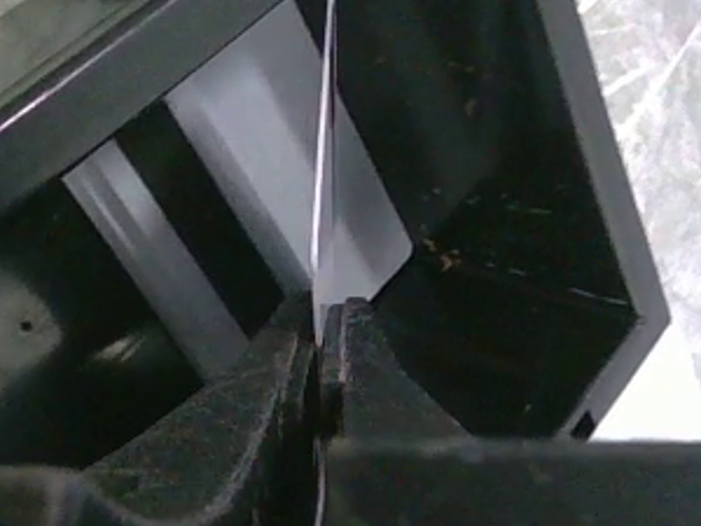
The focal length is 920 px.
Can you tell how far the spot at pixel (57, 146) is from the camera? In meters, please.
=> 0.096 meters
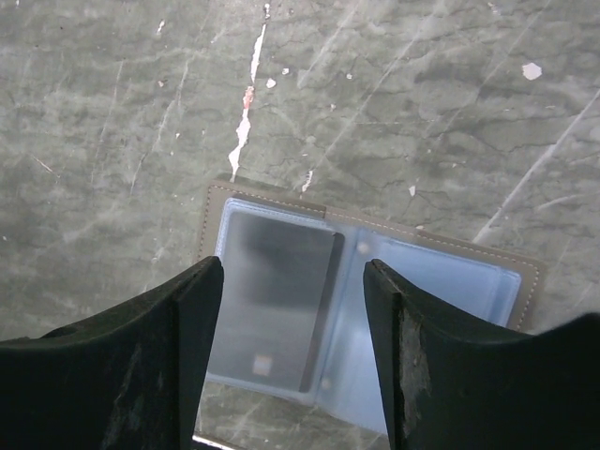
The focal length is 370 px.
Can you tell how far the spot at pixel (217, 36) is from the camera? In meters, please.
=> 0.169 meters
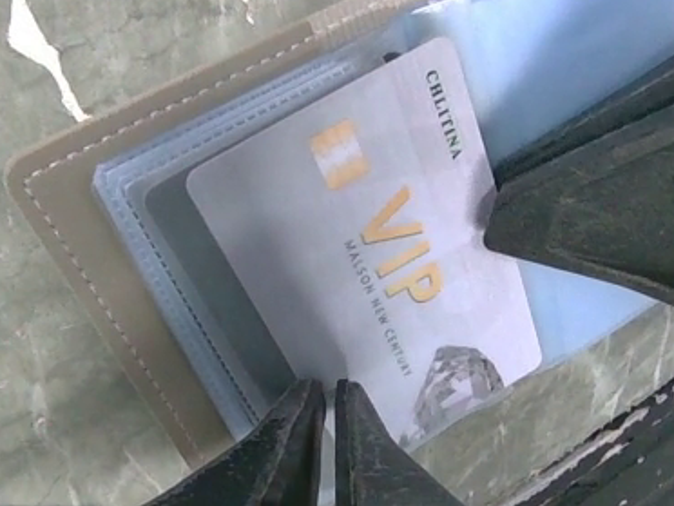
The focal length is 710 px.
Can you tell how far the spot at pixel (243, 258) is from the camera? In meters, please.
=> 0.137 meters
